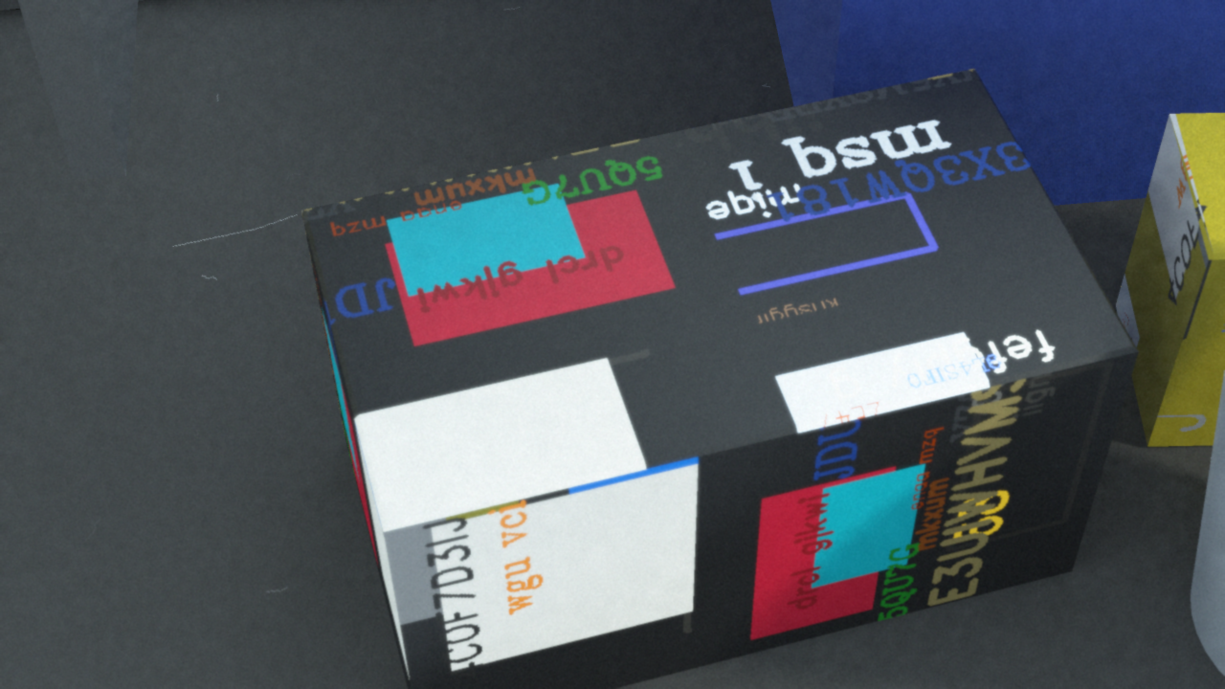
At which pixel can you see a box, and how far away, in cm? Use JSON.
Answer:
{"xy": [716, 388], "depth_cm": 32.7}

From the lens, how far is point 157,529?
0.393 meters

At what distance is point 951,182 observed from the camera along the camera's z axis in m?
0.355

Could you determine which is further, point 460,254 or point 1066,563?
point 1066,563

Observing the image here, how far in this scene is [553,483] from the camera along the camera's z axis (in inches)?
12.42

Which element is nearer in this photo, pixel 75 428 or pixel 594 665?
pixel 594 665

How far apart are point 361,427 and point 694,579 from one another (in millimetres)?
65

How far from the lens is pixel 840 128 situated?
0.364 meters

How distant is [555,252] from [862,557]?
77mm

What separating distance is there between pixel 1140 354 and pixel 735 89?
0.383 feet

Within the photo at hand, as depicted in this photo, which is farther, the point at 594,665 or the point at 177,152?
the point at 177,152

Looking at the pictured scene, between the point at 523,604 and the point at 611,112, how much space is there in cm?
15.9

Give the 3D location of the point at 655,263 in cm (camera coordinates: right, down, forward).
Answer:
(0.7, -1.4, 34.4)

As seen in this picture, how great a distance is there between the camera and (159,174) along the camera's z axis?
1.486 feet

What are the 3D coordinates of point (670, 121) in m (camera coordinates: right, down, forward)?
(0.013, -0.051, 0.462)

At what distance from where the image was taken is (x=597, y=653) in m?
0.357

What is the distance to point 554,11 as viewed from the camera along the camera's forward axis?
1.594 ft

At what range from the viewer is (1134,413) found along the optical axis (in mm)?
408
